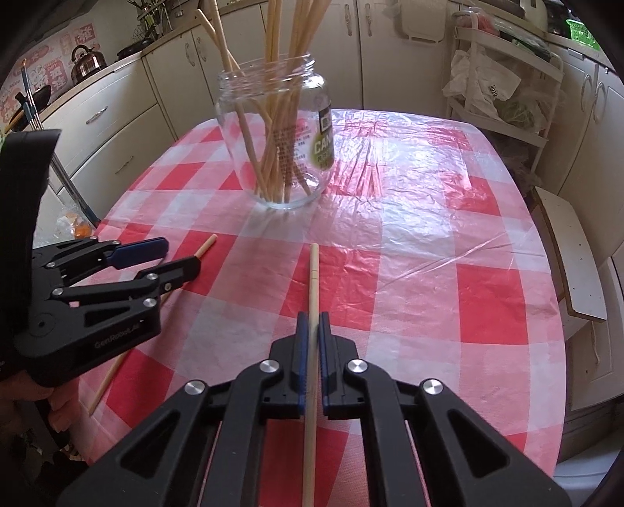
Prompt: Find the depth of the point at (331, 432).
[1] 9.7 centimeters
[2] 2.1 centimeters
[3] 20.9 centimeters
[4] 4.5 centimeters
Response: 1

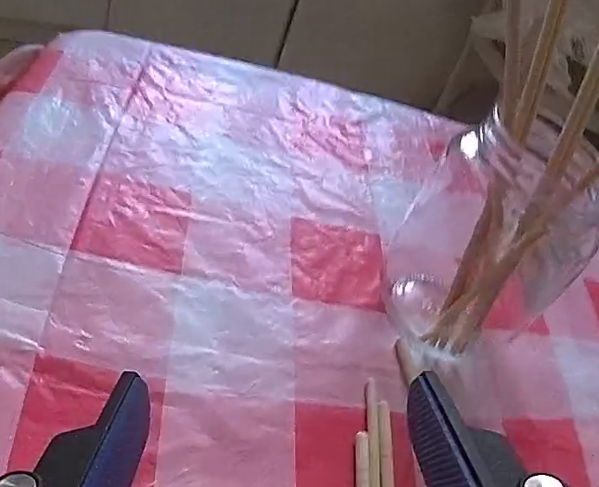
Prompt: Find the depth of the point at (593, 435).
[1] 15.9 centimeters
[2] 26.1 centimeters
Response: 2

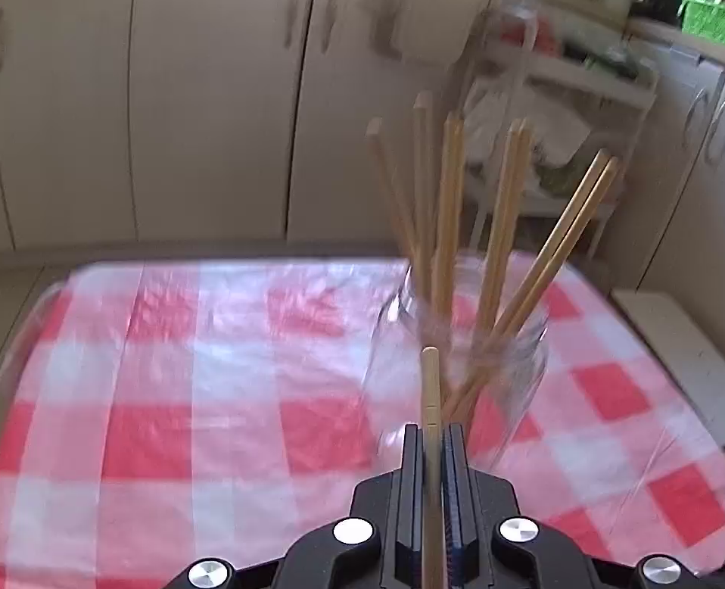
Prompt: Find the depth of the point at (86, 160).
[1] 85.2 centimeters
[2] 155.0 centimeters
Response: 1

